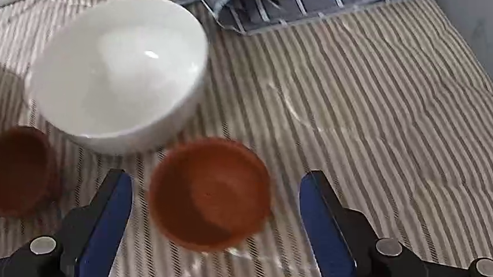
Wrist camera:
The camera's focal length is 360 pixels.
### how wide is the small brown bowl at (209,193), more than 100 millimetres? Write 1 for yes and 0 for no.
0

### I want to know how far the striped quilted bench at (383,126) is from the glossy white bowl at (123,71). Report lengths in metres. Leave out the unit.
0.200

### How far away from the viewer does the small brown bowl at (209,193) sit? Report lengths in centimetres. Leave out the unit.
21.5

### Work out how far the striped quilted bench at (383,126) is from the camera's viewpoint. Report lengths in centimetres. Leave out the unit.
24.1

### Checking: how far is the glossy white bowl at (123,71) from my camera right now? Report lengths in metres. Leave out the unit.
0.266

